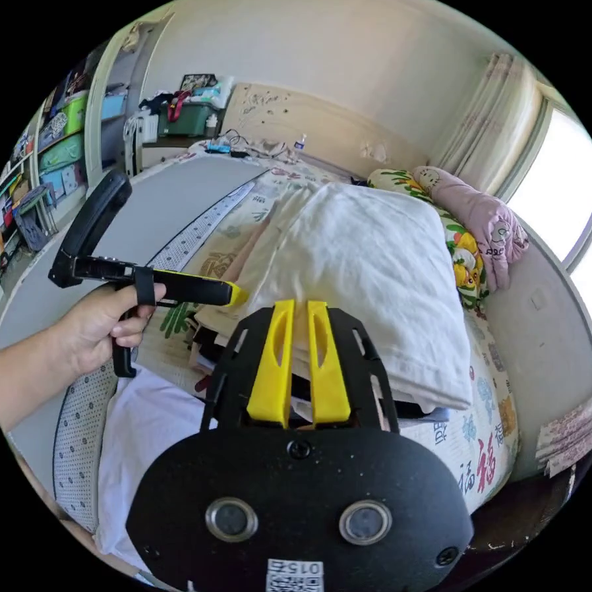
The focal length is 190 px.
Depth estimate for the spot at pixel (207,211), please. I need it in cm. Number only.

79.5

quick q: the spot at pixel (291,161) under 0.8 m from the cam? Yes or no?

no

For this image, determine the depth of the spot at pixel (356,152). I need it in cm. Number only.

222.0

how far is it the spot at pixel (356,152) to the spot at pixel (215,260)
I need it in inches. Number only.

108.9

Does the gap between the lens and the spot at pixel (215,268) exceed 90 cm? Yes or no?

no

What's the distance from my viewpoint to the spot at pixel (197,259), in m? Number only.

0.605

